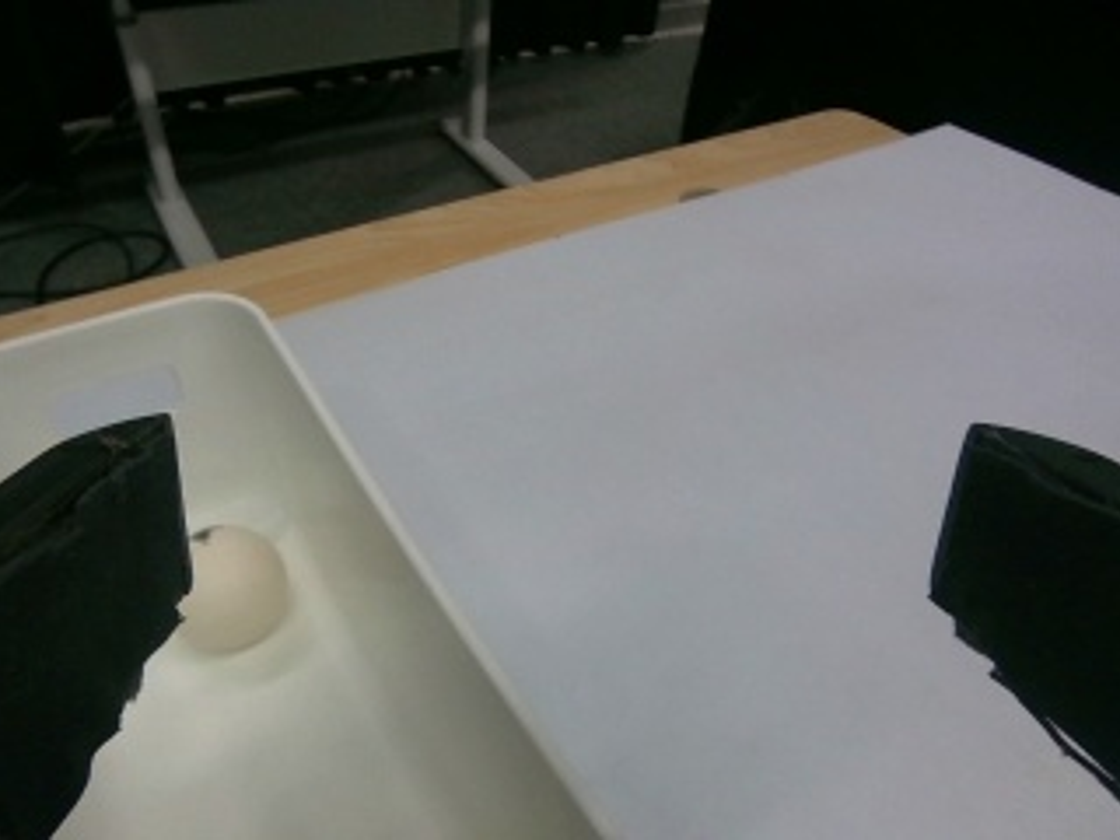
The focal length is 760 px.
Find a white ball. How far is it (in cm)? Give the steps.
Position in the image: (236, 607)
Opposite edges: (226, 647), (246, 530)
Span in pixels = √((246 − 226)² + (647 − 530)²) = 119 px
Real span ≈ 3.9 cm
Depth = focal length × real span / span in pixels = 760 × 3.9 / 119 = 24.9 cm
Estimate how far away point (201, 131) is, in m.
1.954
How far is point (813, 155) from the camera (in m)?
0.614
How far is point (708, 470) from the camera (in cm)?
33.0
